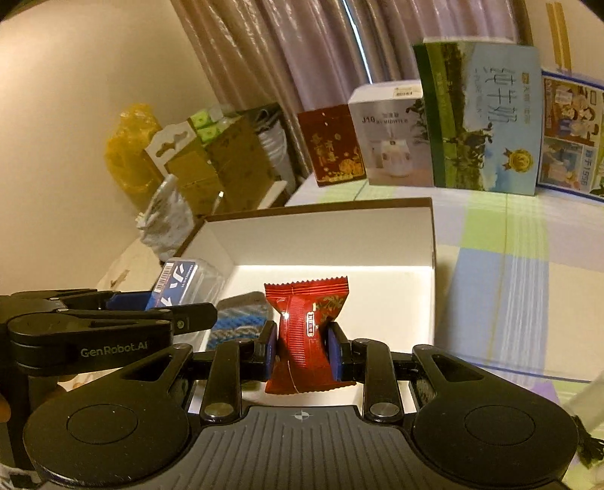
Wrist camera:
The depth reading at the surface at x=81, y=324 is 9.3 cm.
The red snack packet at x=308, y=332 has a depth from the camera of 12.8 cm.
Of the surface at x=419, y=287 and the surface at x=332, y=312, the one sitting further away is the surface at x=419, y=287.
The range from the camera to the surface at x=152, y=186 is 128.1 cm.
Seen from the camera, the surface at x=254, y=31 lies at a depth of 111.6 cm.
